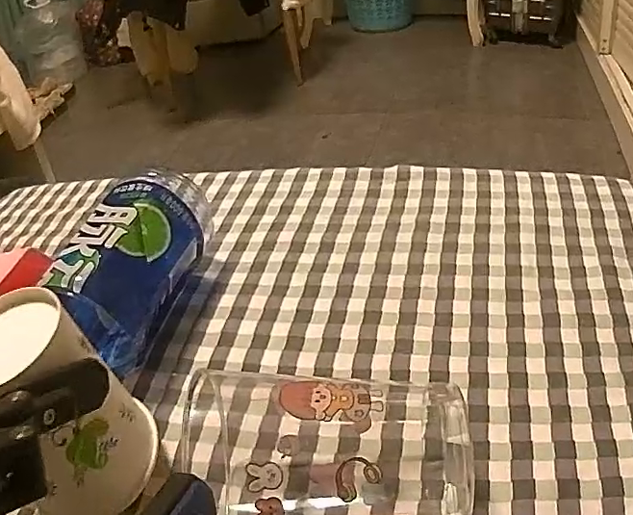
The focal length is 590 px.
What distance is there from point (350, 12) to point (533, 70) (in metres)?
0.906

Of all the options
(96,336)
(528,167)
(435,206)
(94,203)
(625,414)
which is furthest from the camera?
(528,167)

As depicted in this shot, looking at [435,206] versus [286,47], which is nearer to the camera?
[435,206]

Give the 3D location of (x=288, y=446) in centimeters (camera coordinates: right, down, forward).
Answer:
(-1.0, 6.0, 18.5)

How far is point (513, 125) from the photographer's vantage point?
5.338ft

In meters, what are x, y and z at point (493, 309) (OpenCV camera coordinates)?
(0.094, 0.027, 0.306)

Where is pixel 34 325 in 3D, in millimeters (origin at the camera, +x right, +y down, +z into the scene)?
(-109, 23, 207)

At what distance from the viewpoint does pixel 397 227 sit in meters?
0.377

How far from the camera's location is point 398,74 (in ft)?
6.631

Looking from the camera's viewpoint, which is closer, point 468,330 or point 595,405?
point 595,405

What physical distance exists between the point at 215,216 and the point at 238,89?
70.96 inches

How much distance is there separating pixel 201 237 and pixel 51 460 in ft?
0.566

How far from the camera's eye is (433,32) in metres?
2.380

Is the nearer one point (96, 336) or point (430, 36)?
point (96, 336)

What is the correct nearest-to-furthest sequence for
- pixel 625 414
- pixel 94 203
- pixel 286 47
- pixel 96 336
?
pixel 625 414
pixel 96 336
pixel 94 203
pixel 286 47

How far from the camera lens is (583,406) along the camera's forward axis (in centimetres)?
24.7

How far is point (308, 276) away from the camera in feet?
1.155

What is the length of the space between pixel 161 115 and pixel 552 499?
202.9 cm

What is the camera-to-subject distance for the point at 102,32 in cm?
199.4

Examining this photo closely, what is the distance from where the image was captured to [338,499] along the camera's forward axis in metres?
0.180

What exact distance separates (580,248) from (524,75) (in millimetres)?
1802

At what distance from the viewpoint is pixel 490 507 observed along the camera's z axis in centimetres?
21.6

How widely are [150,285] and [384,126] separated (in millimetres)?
1494
